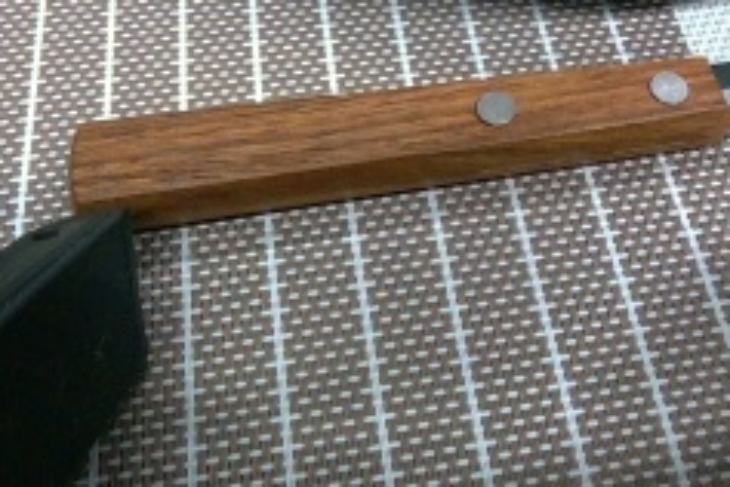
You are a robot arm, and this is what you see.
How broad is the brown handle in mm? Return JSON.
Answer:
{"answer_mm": 15}
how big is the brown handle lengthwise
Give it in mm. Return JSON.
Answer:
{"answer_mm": 98}
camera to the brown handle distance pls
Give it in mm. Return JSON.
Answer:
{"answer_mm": 96}
